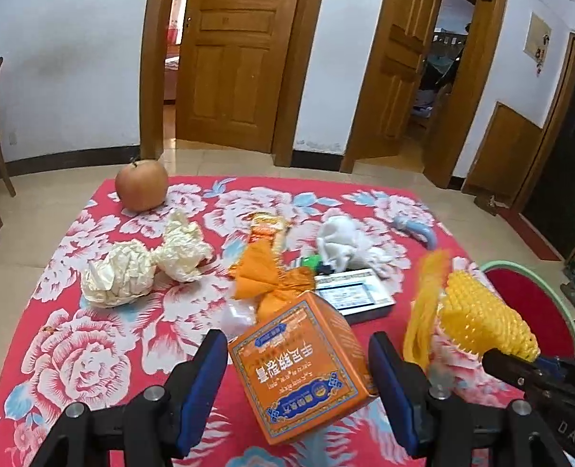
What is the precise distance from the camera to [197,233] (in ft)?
0.934

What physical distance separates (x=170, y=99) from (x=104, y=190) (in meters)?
2.837

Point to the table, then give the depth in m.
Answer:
[67, 374], 0.158 m

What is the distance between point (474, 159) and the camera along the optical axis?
2.038 metres

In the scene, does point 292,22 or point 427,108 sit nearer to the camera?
point 292,22

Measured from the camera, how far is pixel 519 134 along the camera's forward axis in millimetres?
1840

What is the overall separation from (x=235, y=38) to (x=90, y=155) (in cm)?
122.6

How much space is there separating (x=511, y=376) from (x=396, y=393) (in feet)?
0.402

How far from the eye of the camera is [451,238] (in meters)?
0.409

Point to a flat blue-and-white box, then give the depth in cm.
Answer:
(355,295), 25.1 cm

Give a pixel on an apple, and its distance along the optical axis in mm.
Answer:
[142,184], 317 mm

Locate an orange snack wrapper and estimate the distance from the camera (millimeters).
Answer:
[268,231], 307 millimeters

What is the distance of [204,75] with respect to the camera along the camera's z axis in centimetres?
180.6

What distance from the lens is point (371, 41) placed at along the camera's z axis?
1447mm

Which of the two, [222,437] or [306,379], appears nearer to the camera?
[306,379]

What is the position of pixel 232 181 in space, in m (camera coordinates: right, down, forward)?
(-0.084, -0.080, 0.441)

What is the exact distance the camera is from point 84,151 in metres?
1.568

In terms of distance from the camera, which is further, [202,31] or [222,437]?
[202,31]

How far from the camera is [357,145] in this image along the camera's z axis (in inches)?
75.36

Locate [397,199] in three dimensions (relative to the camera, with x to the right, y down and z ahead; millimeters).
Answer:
(189, -62, 483)

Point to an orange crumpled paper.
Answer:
(267, 279)

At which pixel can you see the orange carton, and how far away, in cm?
(305, 369), 9.4 cm

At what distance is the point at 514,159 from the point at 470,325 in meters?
2.772
